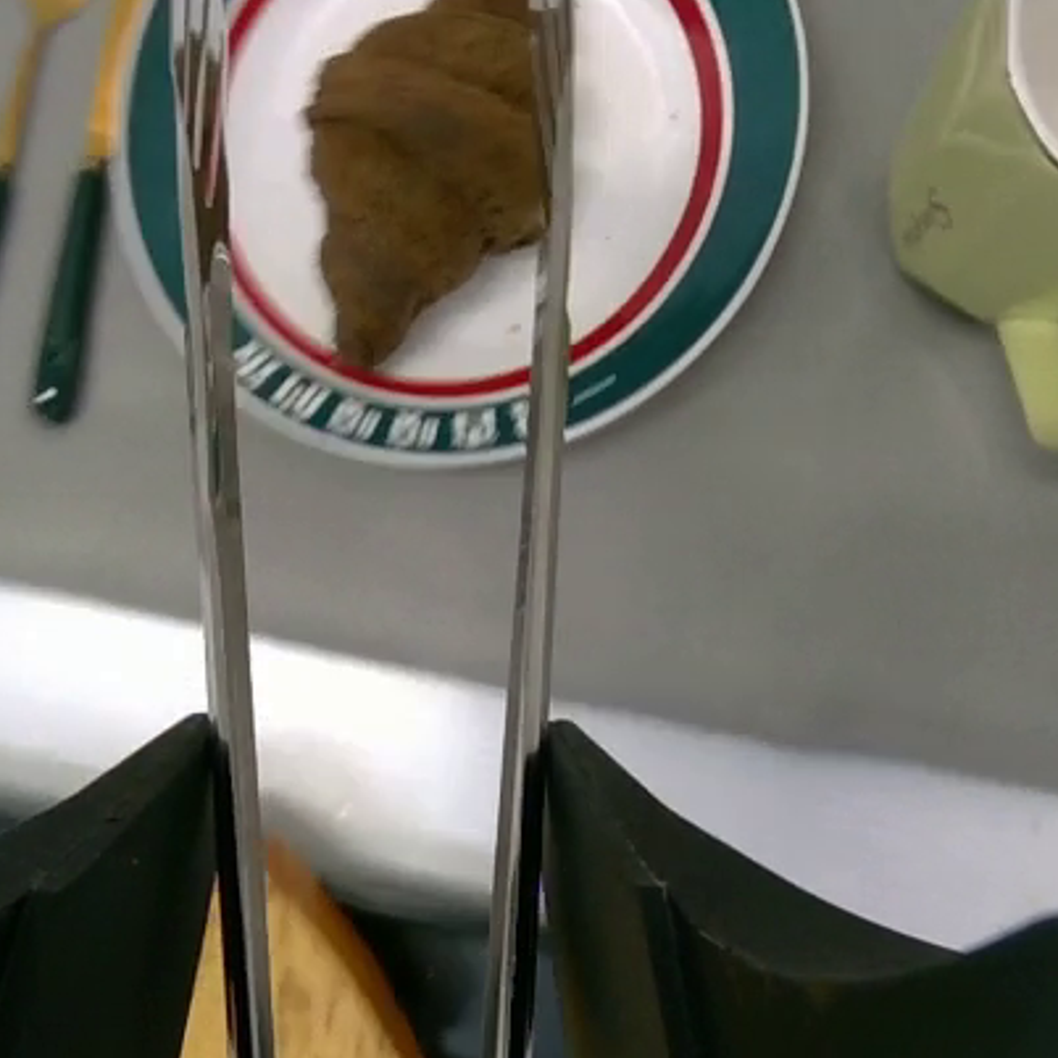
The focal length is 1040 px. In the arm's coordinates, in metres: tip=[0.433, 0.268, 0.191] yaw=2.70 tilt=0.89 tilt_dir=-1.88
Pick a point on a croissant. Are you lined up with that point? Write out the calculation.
Croissant: pixel (422, 117)
Going straight down, the gripper lands at: (494, 679)
Error right in the picture ≈ -0.012 m
Error up in the picture ≈ 0.148 m
Picture right, in the arm's axes = (cos(yaw), sin(yaw)) = (cos(2.70), sin(2.70)) = (-0.904, 0.427)
Picture up, in the arm's axes = (-sin(yaw), cos(yaw)) = (-0.427, -0.904)
Move = error right · picture right + error up · picture up = -0.012 · (-0.904, 0.427) + 0.148 · (-0.427, -0.904) = (-0.052, -0.139) m
Target = tip + move = (0.433, 0.268) + (-0.052, -0.139) = (0.381, 0.129) m
Length of the move = √((-0.052)² + (-0.139)²) = 0.148 m
Lined up (within 0.02 m)? 0.148 ≥ 0.02, so no
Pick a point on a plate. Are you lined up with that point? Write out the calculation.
Plate: pixel (690, 77)
Going straight down, the gripper lands at: (494, 679)
Error right in the picture ≈ 0.059 m
Error up in the picture ≈ 0.176 m
Picture right, in the arm's axes = (cos(yaw), sin(yaw)) = (cos(2.70), sin(2.70)) = (-0.904, 0.427)
Picture up, in the arm's axes = (-sin(yaw), cos(yaw)) = (-0.427, -0.904)
Move = error right · picture right + error up · picture up = 0.059 · (-0.904, 0.427) + 0.176 · (-0.427, -0.904) = (-0.128, -0.134) m
Target = tip + move = (0.433, 0.268) + (-0.128, -0.134) = (0.305, 0.134) m
Length of the move = √((-0.128)² + (-0.134)²) = 0.185 m
Lined up (within 0.02 m)? 0.185 ≥ 0.02, so no
